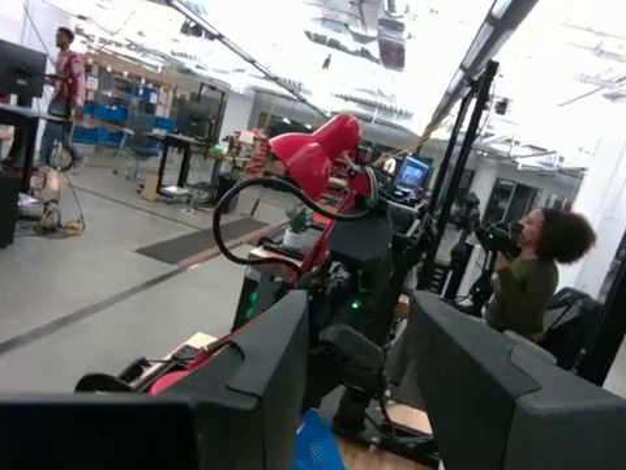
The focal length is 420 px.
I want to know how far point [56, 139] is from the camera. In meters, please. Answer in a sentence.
The depth is 4.38 m.
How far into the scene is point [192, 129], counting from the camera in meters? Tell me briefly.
Approximately 5.46 m.
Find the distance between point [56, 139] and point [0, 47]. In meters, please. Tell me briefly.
Looks like 1.03 m.
